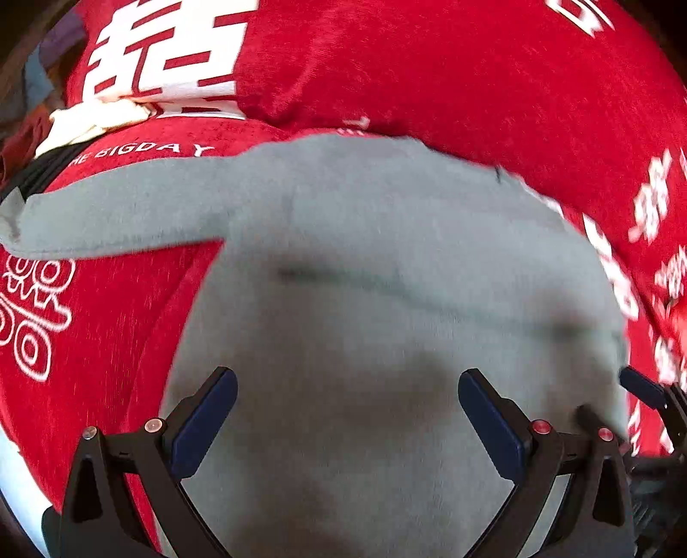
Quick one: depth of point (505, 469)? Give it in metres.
Point (505, 469) sits 0.060 metres from the camera.
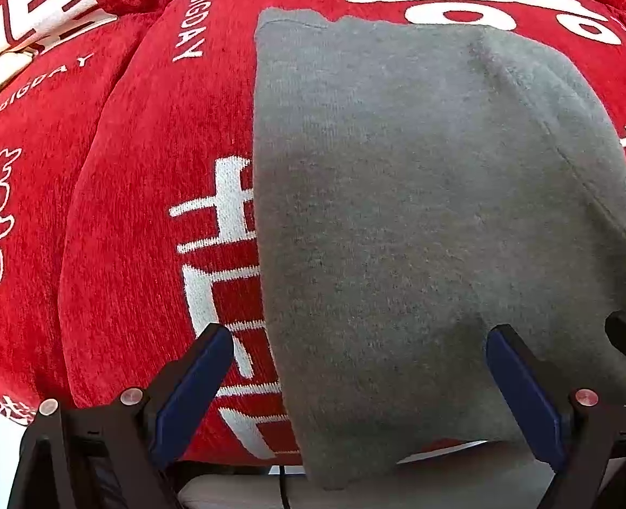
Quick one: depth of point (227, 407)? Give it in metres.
Point (227, 407) sits 0.186 metres from the camera.
